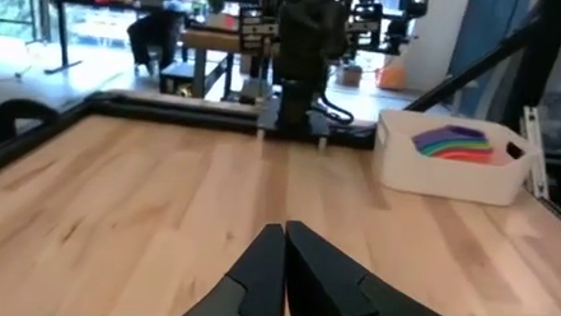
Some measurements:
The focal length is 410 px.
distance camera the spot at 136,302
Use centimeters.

32.4 cm.

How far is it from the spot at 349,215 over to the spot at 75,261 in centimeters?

31.4 cm.

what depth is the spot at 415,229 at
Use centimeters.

50.8 cm.

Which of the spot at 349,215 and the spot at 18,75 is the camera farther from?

The spot at 18,75.

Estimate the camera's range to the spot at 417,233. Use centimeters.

50.1 cm.

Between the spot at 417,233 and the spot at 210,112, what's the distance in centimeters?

45.0 cm.

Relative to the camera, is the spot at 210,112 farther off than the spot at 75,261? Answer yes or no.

Yes.

